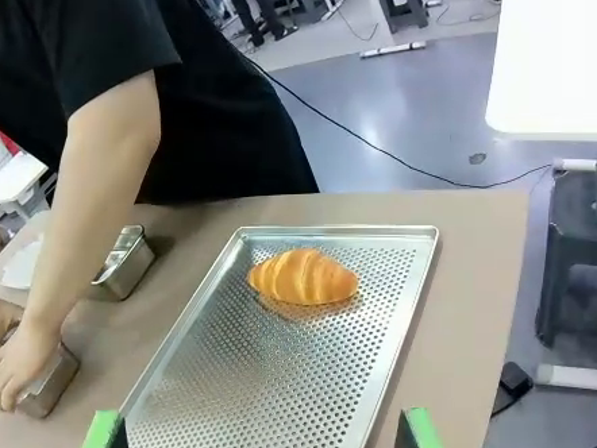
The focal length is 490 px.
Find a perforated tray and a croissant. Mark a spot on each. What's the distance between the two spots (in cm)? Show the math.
Perforated tray: pixel (251, 408), depth ≈ 50.0 cm
Croissant: pixel (303, 277), depth ≈ 54.3 cm
Difference in the image plane ≈ 14.9 cm
Depth difference = 54.3 - 50.0 = 4.3 cm
Total distance = sqrt(difference in the image plane^2 + depth difference^2) = sqrt(14.9^2 + 4.3^2) = 15.5 cm
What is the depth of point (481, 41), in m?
2.763
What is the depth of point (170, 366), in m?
0.599
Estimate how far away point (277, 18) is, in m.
4.342
